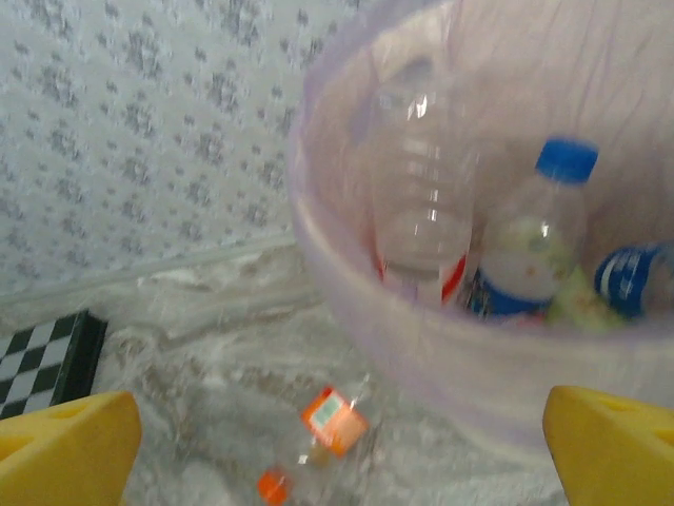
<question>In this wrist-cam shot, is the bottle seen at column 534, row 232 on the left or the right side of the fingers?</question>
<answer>right</answer>
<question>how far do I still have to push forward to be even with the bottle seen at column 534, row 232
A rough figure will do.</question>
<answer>approximately 17 centimeters</answer>
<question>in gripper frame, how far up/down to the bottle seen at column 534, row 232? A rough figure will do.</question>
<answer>down by 3 centimeters</answer>
